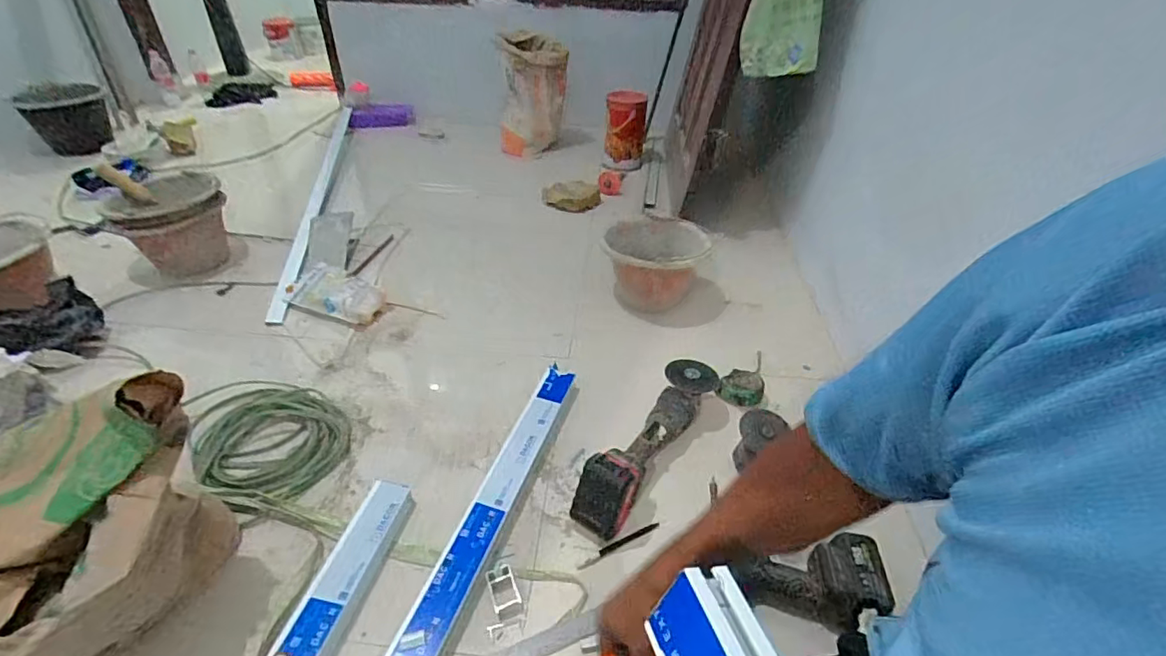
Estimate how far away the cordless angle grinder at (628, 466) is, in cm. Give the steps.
Edges: (696, 360), (583, 528)
Real size: about 35.4 cm
Size in pixels = sqrt((696 - 583)^2 + (528 - 360)^2) = 202 px
Focal length: about 540 px
Distance = focal length * real size / size in pixels = 540 * 35.4 / 202 = 94.6 cm
